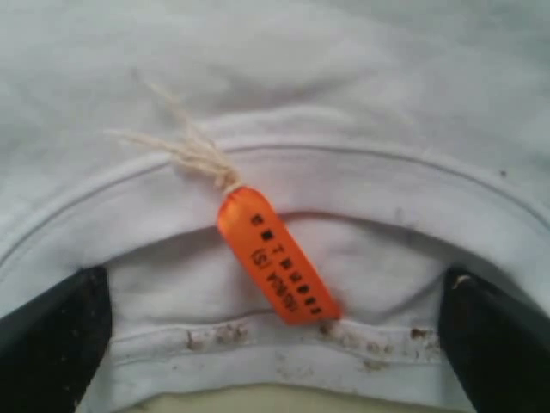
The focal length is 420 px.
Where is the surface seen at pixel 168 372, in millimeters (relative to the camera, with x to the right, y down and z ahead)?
(-32, 57, 131)

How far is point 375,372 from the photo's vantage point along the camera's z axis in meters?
0.130

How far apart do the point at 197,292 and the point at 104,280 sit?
0.025m

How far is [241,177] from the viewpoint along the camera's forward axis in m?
0.106

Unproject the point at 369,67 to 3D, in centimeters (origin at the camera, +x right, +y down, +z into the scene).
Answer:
(2.2, -2.8, 10.0)

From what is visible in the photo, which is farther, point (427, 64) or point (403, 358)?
point (403, 358)

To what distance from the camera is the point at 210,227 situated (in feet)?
0.366

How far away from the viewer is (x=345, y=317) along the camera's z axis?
0.395ft

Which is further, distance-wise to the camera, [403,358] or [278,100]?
[403,358]

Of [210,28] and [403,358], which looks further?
[403,358]

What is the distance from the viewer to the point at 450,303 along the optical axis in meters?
0.113

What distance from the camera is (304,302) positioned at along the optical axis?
0.354 ft

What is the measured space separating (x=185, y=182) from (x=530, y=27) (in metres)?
0.089

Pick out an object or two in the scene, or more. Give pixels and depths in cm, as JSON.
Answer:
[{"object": "orange neck tag", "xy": [275, 259], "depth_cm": 9.9}, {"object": "ribbed collar", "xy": [344, 176], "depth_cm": 10.7}]

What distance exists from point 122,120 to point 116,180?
0.051 feet

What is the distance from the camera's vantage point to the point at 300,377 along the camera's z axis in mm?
131

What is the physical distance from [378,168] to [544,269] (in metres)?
0.054

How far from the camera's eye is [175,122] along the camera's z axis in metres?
0.104
